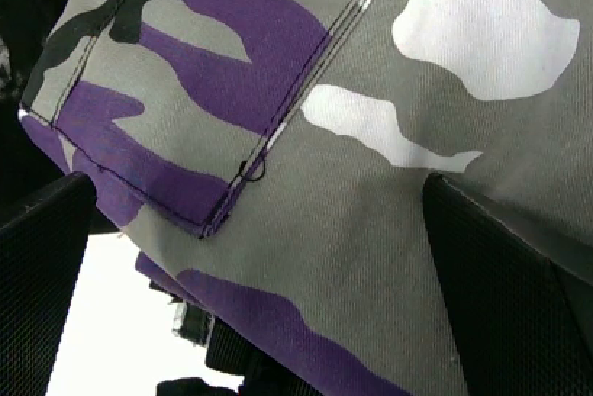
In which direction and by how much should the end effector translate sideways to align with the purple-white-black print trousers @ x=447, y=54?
2.0 inches to the right
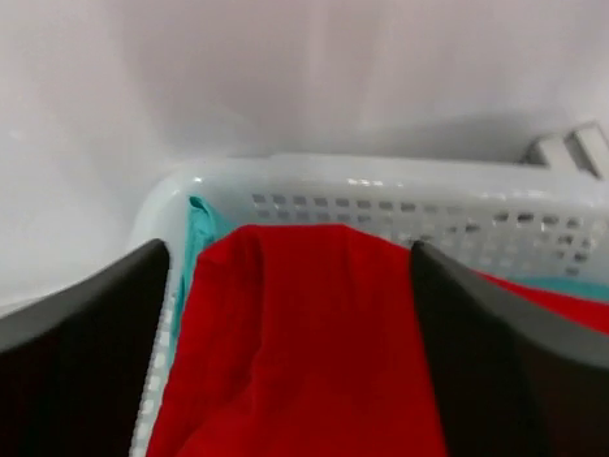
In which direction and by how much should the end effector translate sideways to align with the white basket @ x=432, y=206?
2.5 inches to the right
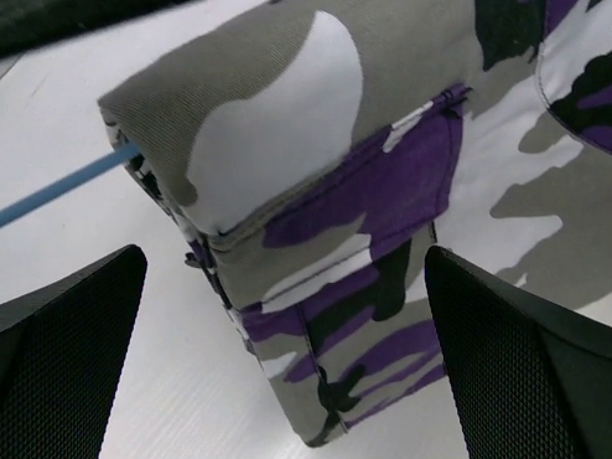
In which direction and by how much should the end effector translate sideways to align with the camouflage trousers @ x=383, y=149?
1.2 inches to the right
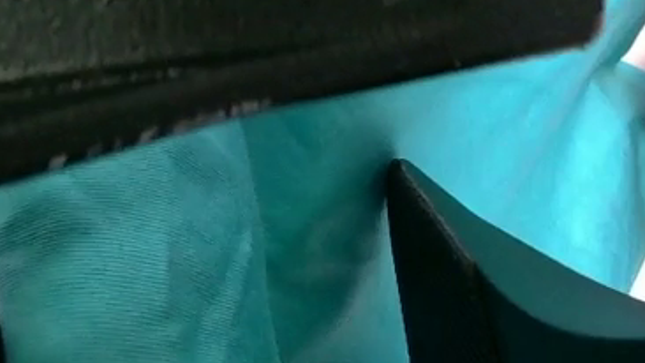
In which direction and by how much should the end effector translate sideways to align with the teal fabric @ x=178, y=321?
0.4 inches to the left
